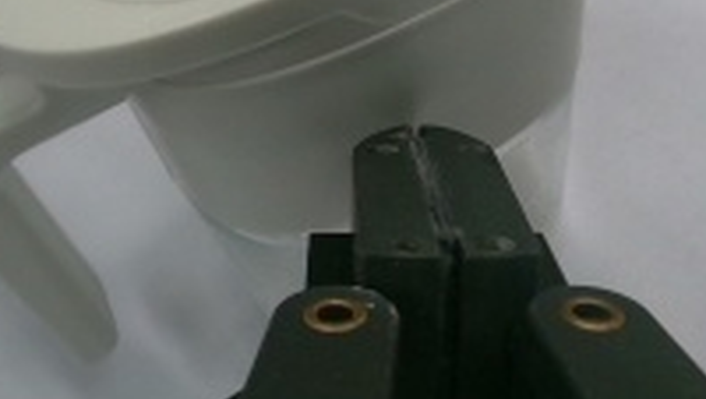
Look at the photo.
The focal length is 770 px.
How far is the spot at pixel (270, 68) from where the picture was taken? About 10.4 cm
Depth-wise, the spot at pixel (125, 379) or the spot at pixel (301, 174): which comes first? The spot at pixel (301, 174)
Tell me the depth offset from the spot at pixel (135, 47) to the spot at pixel (58, 164). About 12.5 cm
Roughly how far is the spot at pixel (125, 379) from the spot at pixel (58, 164) in the actual scene? About 7.4 cm
From the spot at pixel (301, 174), how far is the spot at pixel (135, 47)? About 3.0 cm
Find the distance between the spot at pixel (644, 203) and the spot at pixel (270, 68). About 11.5 cm
Depth reading at the spot at pixel (100, 379)? About 18.4 cm
What distance separates the spot at pixel (644, 203) from the camera? About 18.4 cm
